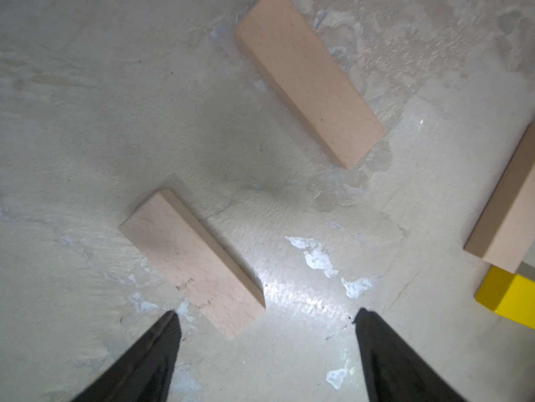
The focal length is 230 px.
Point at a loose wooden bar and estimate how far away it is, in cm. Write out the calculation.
Pixel: (191, 264)
Opposite edges: (140, 206), (252, 322)
Span in the image = √((252 − 140)² + (322 − 206)²) = 161 px
Actual span ≈ 8.9 cm
Distance from the camera = focal length × actual span / span in the image = 230 × 8.9 / 161 = 12.7 cm
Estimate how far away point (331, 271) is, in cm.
15.1
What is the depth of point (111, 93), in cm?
11.8
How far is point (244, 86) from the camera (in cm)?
12.6
